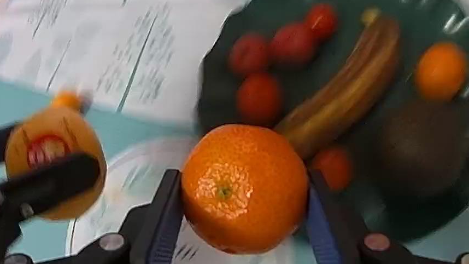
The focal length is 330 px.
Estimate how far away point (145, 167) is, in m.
0.276
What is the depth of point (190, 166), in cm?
11.1
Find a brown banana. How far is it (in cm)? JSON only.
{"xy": [343, 92], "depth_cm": 21.2}
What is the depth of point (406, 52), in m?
0.248
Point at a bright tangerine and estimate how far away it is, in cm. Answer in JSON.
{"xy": [245, 188], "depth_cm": 9.9}
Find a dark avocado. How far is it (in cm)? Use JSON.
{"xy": [420, 147], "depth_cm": 16.9}
